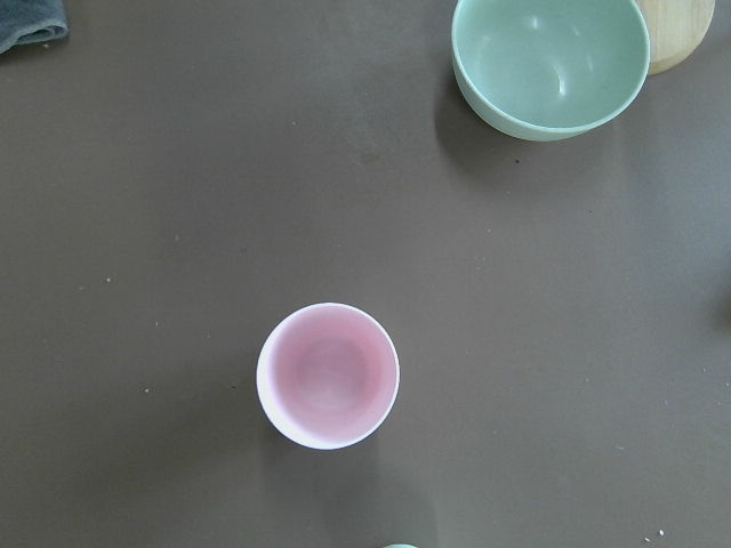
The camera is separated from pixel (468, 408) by 36.5 centimetres.
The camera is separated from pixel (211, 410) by 35.7 centimetres.
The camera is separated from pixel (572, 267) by 38.4 centimetres.
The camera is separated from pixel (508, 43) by 40.0 centimetres.
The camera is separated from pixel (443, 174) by 39.2 centimetres.
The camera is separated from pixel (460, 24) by 36.1 centimetres.
